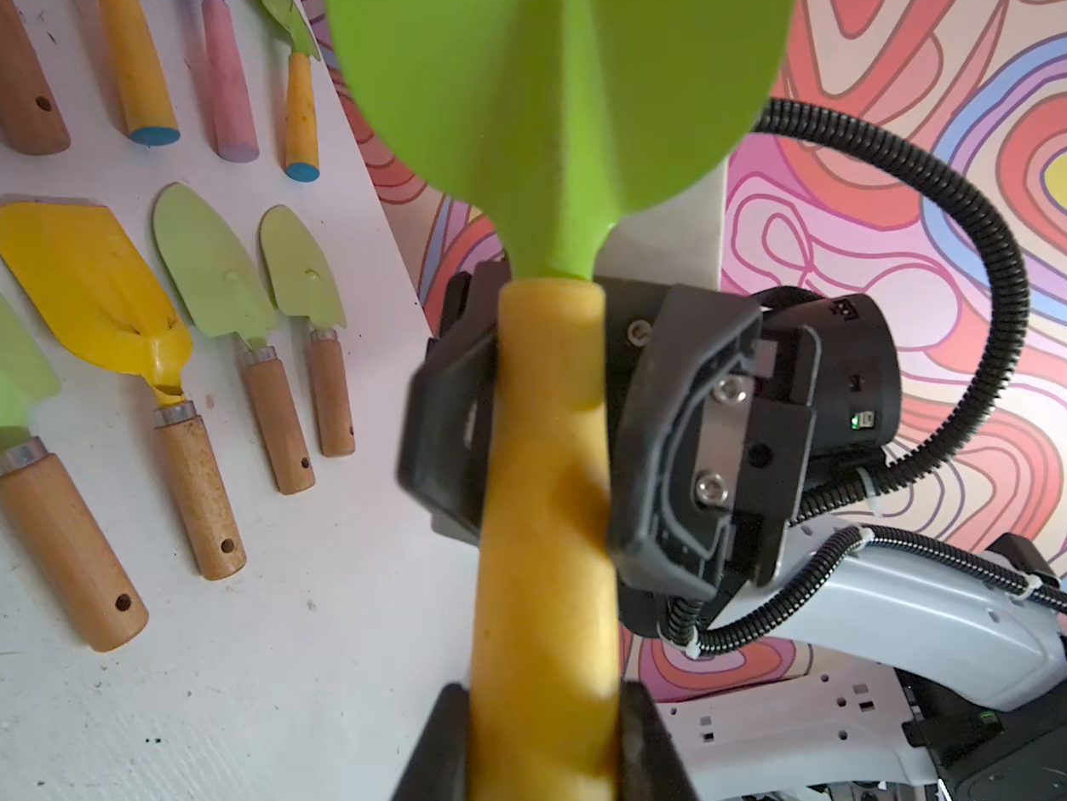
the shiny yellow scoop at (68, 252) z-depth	26.2cm
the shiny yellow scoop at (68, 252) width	5.3cm
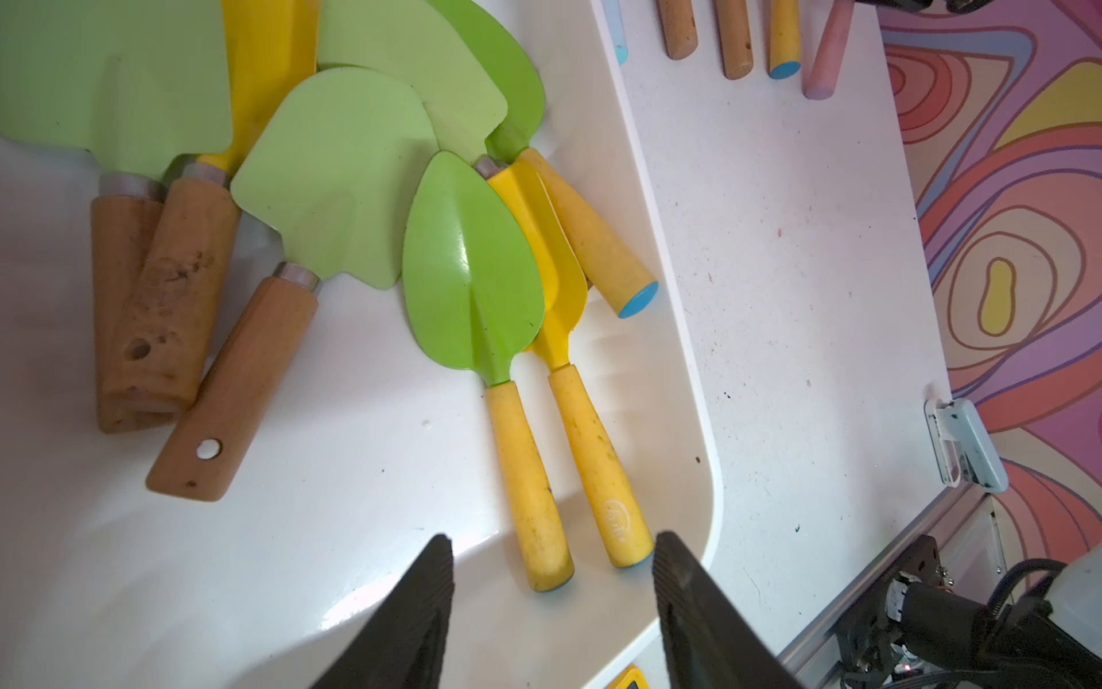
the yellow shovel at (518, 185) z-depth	19.8cm
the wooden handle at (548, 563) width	2.2cm
